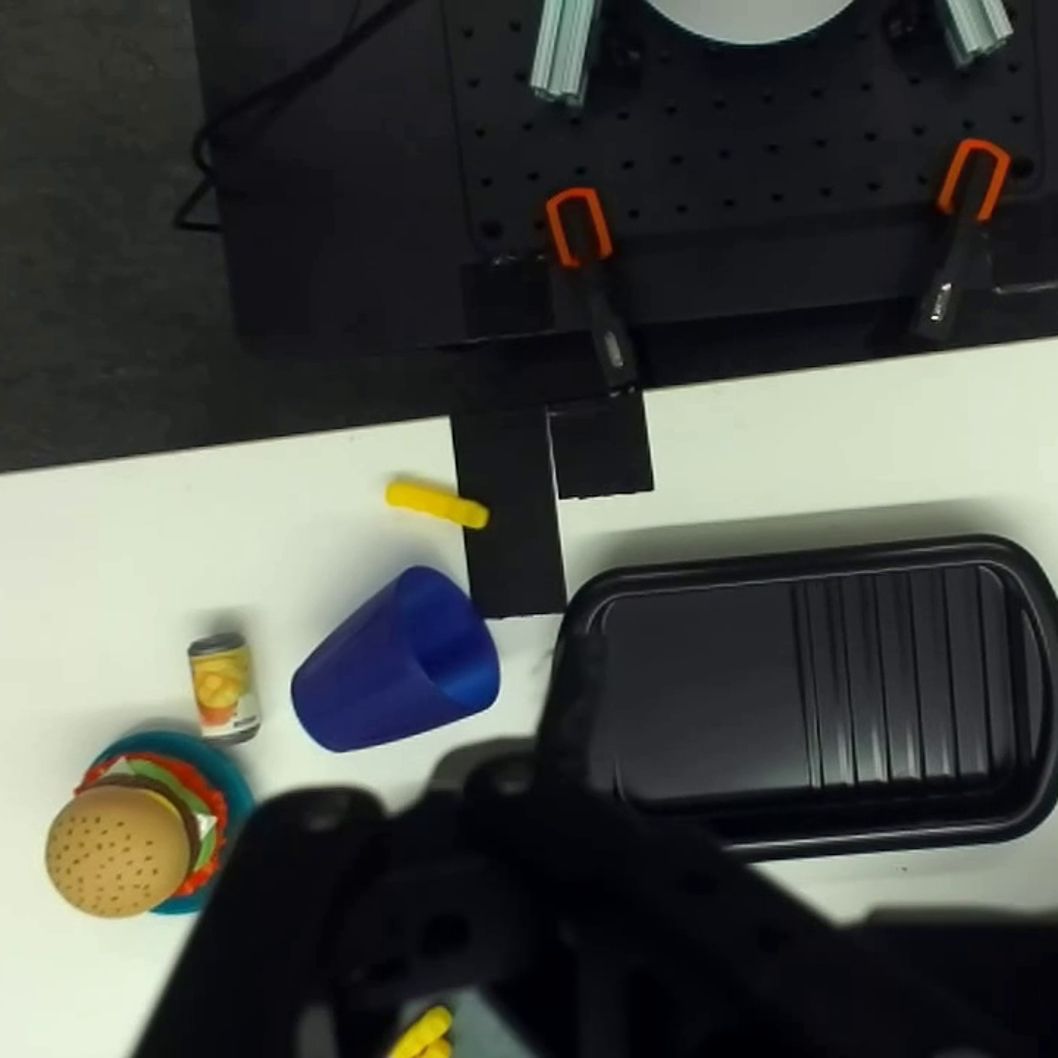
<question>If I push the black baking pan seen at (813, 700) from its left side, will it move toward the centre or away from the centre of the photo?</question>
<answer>away from the centre</answer>
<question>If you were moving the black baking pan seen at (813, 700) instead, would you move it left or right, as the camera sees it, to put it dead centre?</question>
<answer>left</answer>
